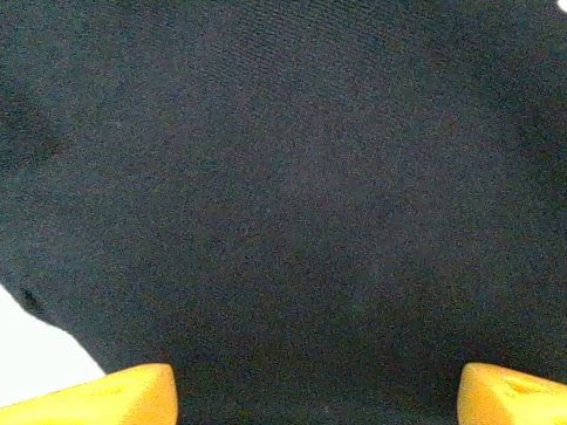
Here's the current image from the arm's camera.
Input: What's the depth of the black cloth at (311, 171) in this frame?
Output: Somewhere near 3.5 in.
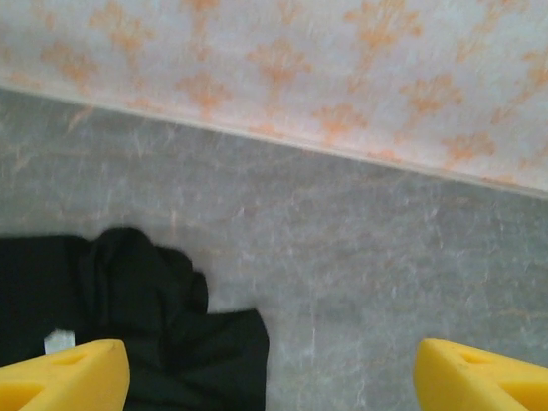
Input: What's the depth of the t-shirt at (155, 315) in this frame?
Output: Somewhere near 12.3 in.
